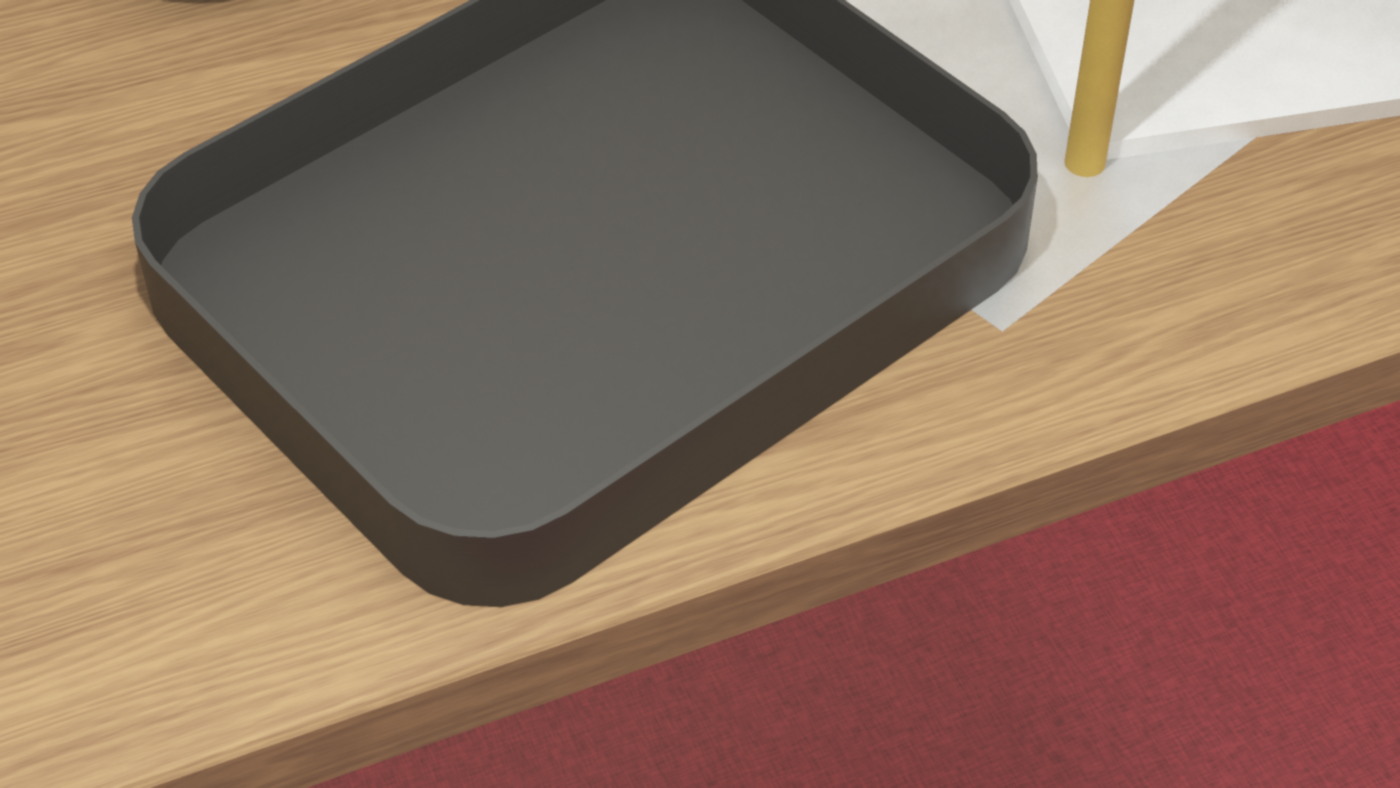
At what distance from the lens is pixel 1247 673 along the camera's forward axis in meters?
1.756

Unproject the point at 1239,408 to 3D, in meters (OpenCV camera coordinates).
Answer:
(0.164, 0.004, 0.712)

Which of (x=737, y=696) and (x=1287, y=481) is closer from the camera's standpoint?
(x=737, y=696)

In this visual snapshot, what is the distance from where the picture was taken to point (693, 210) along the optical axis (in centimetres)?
76.1

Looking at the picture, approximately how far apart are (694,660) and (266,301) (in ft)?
3.492

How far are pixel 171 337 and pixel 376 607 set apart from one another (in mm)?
125

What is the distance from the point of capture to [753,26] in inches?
32.33

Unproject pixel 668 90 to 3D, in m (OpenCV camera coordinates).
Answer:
(-0.011, -0.104, 0.799)

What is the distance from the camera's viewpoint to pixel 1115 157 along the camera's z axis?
30.74 inches

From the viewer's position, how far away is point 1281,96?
31.07 inches

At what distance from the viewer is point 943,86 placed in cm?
76.3

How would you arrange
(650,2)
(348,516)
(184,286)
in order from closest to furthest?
(348,516) → (184,286) → (650,2)

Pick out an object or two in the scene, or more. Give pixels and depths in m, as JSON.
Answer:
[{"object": "tray", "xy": [577, 263], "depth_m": 0.745}]

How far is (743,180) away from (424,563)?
19.0 centimetres

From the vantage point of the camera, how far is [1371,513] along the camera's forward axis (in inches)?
73.09

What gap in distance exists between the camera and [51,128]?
0.792m

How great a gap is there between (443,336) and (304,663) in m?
0.124

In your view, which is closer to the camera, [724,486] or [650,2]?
[724,486]
